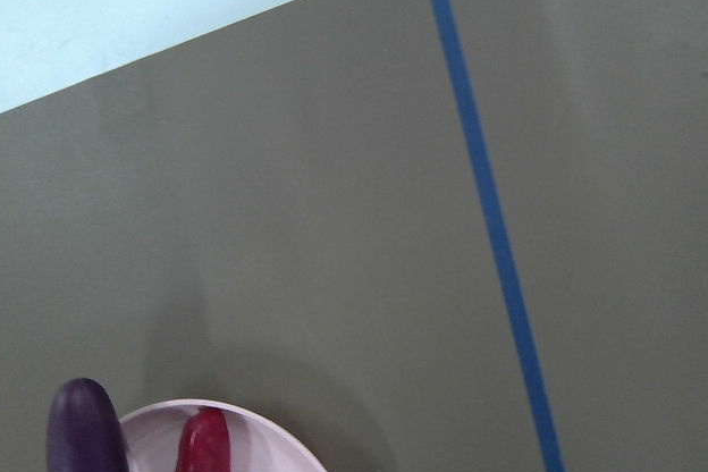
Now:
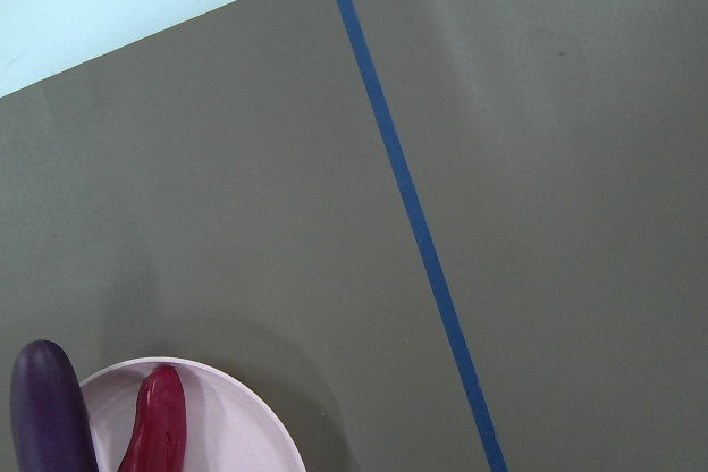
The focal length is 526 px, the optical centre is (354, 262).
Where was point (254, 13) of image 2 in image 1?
[326, 10]
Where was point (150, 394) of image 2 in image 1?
[193, 438]
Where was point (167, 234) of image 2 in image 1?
[218, 259]
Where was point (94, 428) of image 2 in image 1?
[134, 461]
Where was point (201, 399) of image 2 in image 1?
[247, 444]
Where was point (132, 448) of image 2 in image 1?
out of view
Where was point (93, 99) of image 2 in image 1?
[143, 102]
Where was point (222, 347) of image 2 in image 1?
[273, 389]
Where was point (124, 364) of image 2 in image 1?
[167, 404]
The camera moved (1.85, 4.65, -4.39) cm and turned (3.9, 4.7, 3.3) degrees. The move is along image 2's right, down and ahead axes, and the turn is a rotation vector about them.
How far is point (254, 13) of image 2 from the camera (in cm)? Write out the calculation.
Same point in image 1: (326, 10)
Lens distortion: small
With the camera's turn undone = (326, 10) rotated by (-3.9, -4.7, -3.3) degrees = (271, 54)
Disparity in y = 54 - 13 = 41 px
Pixels from centre = 54 - 262 = -208 px
Depth = (focal length * move down - pixels from centre * move ahead) / disparity = (526 * 4.65 - (-208) * (-4.39)) / 41 = (2445.9 - 913.12) / 41 = 1532.78 / 41 = 37.4 cm
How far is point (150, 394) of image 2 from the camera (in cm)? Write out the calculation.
Same point in image 1: (193, 438)
Lens distortion: small
With the camera's turn undone = (193, 438) rotated by (-3.9, -4.7, -3.3) degrees = (152, 495)
Disparity in y = 495 - 394 = 101 px
Pixels from centre = 495 - 262 = 233 px
Depth = (focal length * move down - pixels from centre * move ahead) / disparity = (526 * 4.65 - 233 * (-4.39)) / 101 = (2445.9 - (-1022.87)) / 101 = 3468.77 / 101 = 34.3 cm
